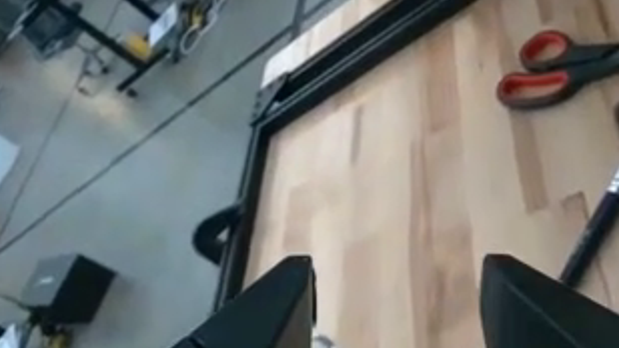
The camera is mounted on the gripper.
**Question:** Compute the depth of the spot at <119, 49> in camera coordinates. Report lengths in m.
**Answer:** 4.731 m

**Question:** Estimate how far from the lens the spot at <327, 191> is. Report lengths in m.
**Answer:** 0.648 m

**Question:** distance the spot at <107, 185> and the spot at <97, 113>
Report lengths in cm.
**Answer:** 126.2 cm

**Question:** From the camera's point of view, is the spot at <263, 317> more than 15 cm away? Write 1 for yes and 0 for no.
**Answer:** 0

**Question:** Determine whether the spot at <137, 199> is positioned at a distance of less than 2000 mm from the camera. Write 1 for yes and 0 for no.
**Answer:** 0

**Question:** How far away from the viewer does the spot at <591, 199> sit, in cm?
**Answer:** 41.0 cm

